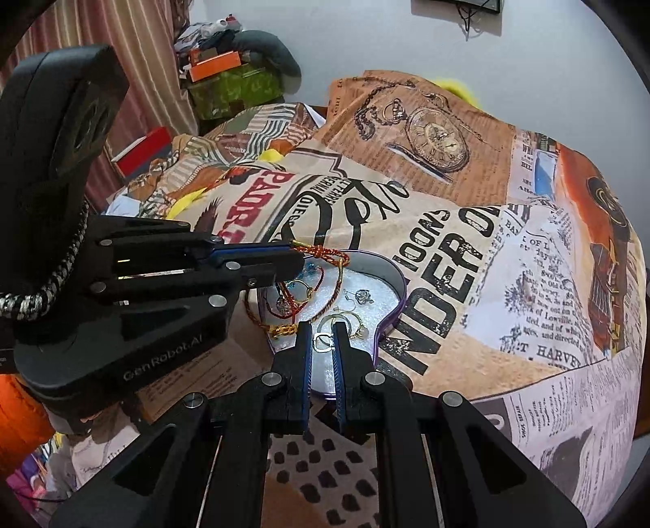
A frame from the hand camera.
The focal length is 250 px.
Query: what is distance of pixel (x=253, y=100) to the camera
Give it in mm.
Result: roughly 1209 mm
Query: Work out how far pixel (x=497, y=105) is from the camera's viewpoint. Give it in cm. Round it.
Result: roughly 74 cm
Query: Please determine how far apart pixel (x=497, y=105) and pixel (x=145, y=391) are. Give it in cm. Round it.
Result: roughly 142 cm
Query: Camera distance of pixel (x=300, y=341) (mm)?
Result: roughly 101 mm
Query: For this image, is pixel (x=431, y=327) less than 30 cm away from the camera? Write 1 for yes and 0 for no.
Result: 1
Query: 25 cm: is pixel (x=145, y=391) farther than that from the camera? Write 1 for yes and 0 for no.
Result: 0
